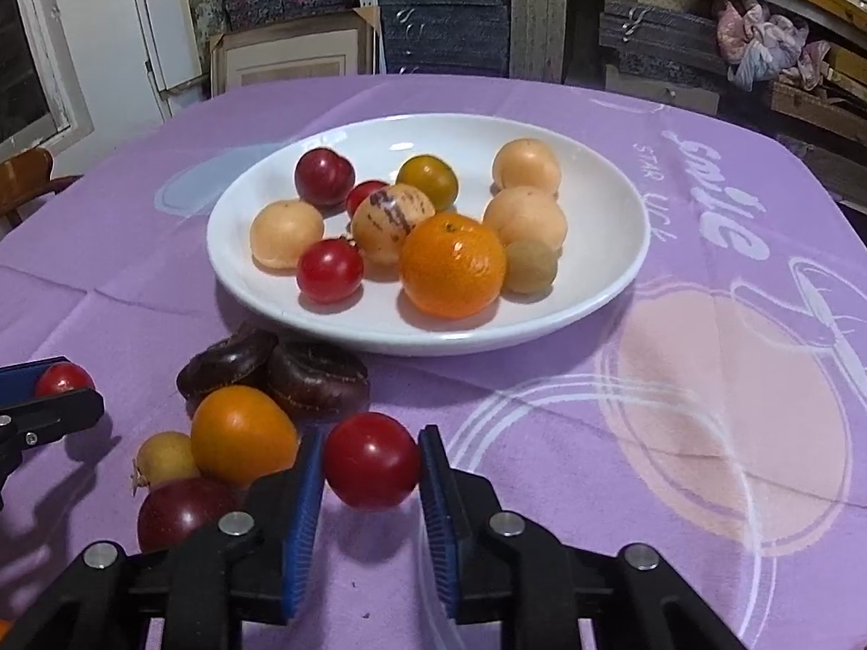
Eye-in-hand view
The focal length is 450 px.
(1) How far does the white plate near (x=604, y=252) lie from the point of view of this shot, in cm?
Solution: 21.4 cm.
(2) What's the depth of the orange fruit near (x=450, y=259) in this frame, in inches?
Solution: 7.1 in.
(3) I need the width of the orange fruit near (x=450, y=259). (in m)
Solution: 0.045 m.
